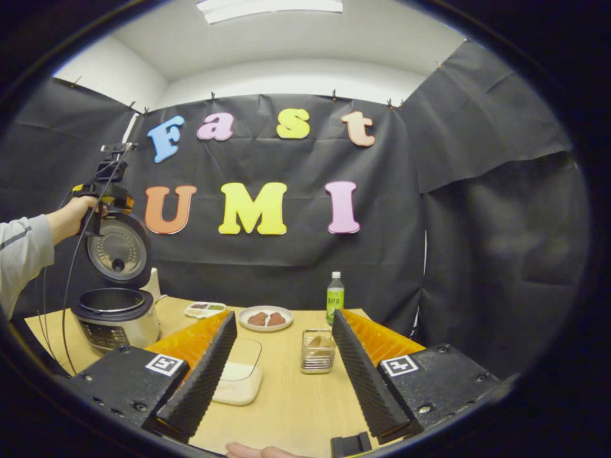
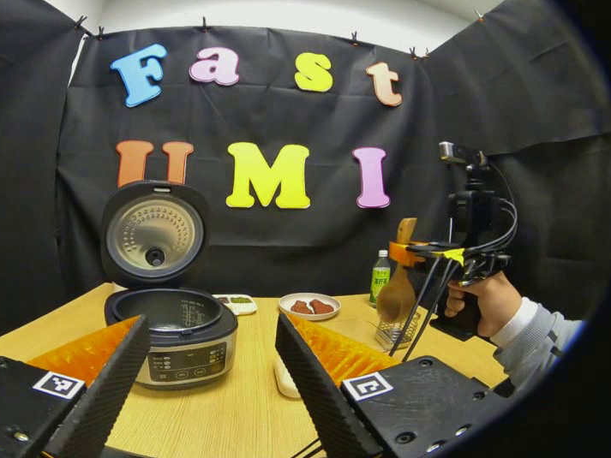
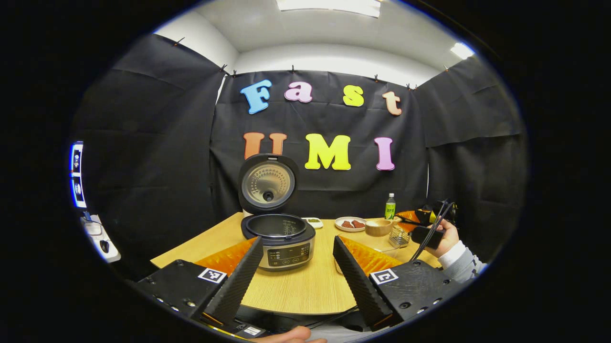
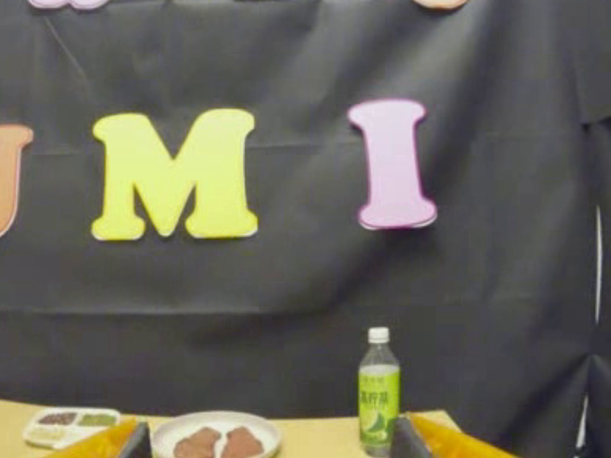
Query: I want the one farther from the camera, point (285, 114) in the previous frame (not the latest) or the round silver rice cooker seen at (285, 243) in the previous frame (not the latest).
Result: point (285, 114) in the previous frame (not the latest)
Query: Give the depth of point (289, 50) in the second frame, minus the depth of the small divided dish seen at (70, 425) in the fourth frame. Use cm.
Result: 33.8 centimetres
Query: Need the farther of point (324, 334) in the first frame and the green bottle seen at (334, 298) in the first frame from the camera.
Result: the green bottle seen at (334, 298) in the first frame
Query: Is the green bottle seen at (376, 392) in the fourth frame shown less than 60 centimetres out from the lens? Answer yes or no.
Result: no
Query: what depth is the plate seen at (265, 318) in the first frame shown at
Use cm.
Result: 68.9 centimetres
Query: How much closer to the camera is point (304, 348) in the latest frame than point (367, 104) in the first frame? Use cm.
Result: 16.1 centimetres
